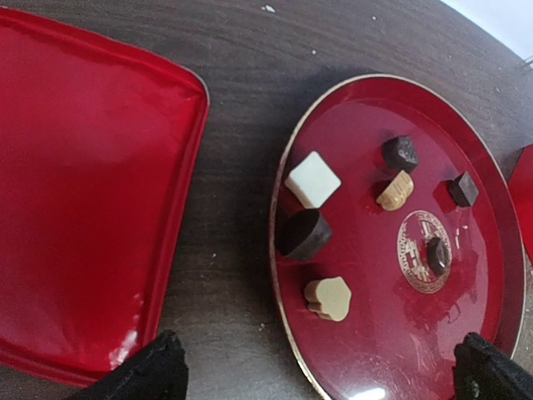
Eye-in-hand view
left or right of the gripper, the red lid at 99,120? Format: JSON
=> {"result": "left"}
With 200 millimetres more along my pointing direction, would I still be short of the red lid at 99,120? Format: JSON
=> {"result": false}
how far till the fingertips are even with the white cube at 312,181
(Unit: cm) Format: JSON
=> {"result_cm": 12.2}
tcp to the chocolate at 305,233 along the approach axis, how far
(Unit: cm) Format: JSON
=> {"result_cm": 9.0}
